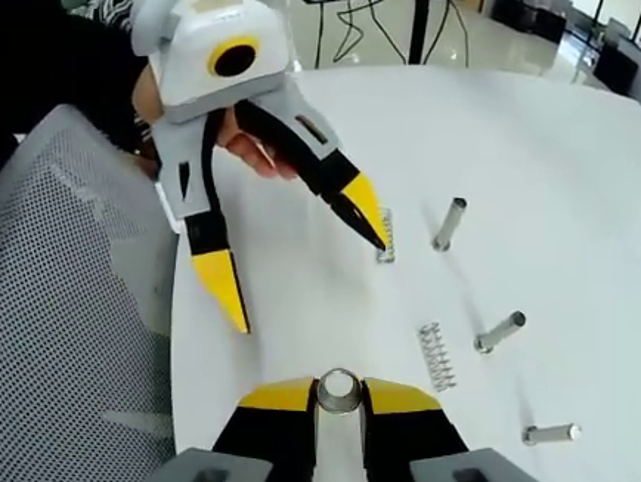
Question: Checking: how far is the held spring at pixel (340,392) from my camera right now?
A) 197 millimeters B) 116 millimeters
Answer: B)

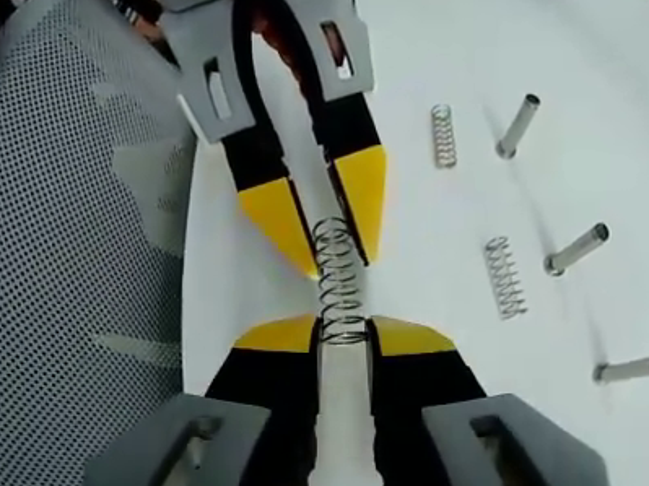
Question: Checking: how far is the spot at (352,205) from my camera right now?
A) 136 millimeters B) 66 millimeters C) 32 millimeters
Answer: A)

